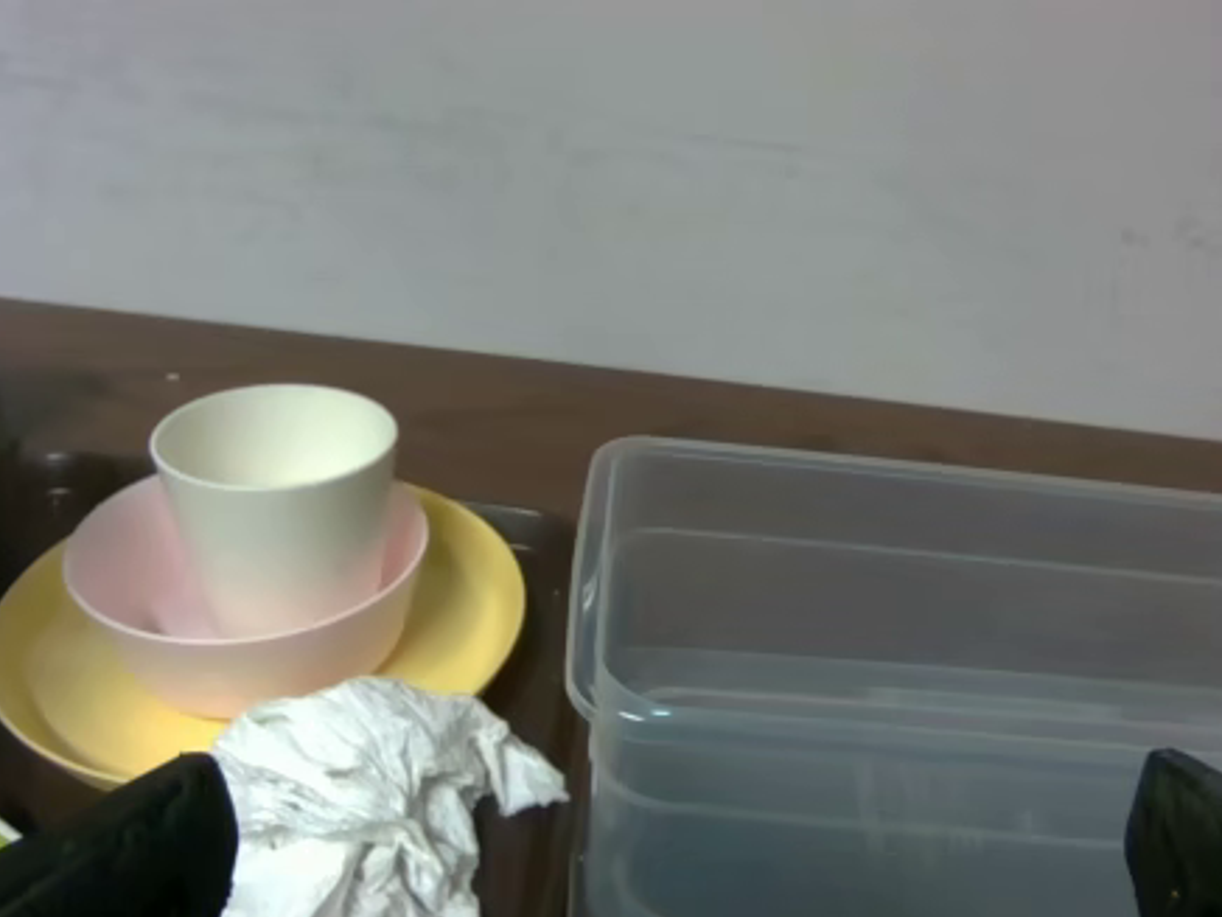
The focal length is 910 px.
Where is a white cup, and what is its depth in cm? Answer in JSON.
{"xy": [270, 452], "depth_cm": 32.2}
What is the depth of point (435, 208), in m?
0.57
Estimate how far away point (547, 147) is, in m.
0.55
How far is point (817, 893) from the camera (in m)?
0.24
